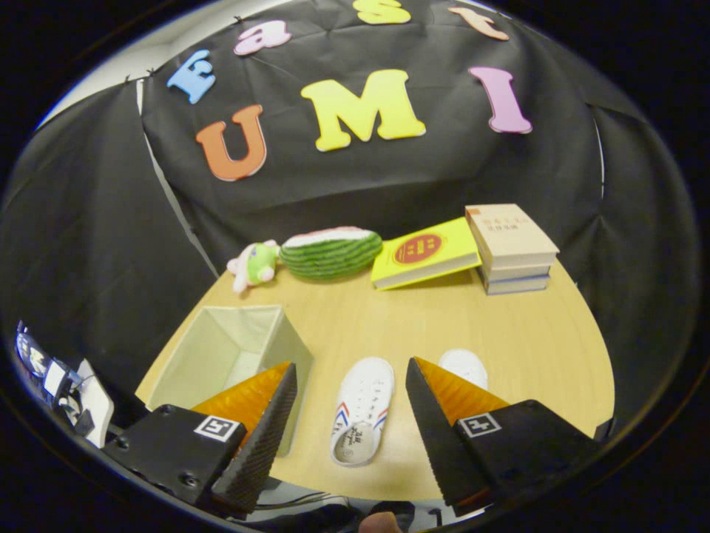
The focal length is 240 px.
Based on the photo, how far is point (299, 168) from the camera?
2.605ft

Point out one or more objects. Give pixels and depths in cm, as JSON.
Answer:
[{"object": "storage box", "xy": [231, 352], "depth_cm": 46.6}, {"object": "plush toy", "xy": [254, 264], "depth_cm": 70.7}, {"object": "table", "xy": [387, 326], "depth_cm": 51.3}, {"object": "yellow book", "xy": [425, 253], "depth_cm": 57.8}, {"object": "watermelon cushion", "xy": [330, 252], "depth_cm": 62.3}]

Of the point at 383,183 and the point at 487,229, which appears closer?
the point at 487,229

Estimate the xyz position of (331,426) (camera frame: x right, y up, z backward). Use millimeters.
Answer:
(-38, -309, -326)

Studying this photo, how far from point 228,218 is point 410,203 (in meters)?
0.78

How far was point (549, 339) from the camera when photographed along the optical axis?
14.03 inches

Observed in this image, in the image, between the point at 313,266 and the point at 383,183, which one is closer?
the point at 313,266

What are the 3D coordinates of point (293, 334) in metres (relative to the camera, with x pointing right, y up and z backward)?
(-0.108, -0.137, -0.405)

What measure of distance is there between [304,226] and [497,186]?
0.74 meters

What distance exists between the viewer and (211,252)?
1107 mm

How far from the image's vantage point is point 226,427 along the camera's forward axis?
59mm

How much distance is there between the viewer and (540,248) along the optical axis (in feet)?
1.37

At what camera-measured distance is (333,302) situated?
0.63 meters

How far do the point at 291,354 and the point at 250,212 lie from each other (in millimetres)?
774

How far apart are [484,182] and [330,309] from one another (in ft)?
2.26

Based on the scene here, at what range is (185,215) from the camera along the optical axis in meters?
1.00

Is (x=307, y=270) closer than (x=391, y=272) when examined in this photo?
No

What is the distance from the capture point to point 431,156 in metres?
0.69
